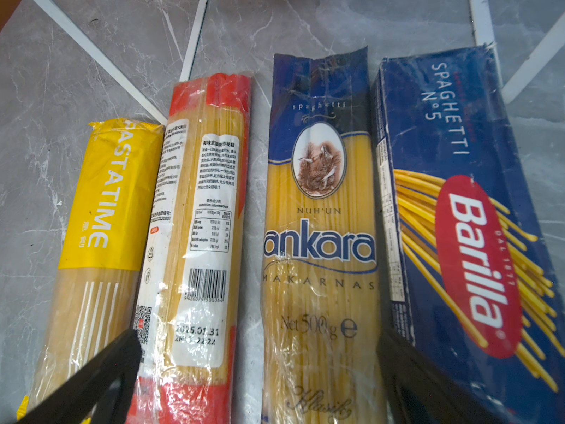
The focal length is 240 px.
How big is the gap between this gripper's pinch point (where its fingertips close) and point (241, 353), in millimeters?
100

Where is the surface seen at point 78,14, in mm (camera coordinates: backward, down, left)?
(-365, -310, 344)

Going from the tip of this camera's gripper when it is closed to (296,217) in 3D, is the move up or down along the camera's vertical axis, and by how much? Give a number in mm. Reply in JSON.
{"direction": "up", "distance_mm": 45}

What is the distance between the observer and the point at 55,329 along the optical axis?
17.3cm

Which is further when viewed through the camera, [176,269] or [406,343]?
[176,269]

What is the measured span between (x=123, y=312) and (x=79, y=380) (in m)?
0.158

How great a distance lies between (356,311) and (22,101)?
532 mm

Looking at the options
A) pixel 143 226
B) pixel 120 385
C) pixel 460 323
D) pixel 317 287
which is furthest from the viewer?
pixel 143 226

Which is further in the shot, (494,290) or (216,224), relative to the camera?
(216,224)

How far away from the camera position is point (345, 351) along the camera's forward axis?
139 millimetres

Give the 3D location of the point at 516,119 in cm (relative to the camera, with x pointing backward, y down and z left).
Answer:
(-18.5, -6.2, -16.7)

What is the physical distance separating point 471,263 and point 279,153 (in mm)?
129

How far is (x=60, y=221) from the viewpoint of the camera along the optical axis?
0.251 m

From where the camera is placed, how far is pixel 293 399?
135 mm

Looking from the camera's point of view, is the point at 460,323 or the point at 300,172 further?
the point at 300,172

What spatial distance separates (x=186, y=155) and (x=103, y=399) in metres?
0.166

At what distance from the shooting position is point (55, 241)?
0.245m

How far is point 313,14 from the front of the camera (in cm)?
25.3

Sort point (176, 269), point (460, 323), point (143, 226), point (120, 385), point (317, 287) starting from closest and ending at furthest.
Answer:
point (120, 385) < point (460, 323) < point (317, 287) < point (176, 269) < point (143, 226)

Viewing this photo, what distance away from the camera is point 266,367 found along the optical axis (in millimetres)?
147

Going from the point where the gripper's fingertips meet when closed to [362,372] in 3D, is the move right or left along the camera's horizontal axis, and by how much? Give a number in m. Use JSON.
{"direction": "right", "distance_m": 0.051}

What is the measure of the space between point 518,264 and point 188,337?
0.191 meters

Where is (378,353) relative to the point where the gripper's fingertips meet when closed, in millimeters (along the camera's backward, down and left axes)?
(-6, 5, -46)

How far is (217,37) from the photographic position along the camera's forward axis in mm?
276

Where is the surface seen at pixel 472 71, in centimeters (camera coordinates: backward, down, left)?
(-16.7, -8.7, -12.5)

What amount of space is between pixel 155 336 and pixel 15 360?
0.193 m

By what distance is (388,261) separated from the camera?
0.157 meters
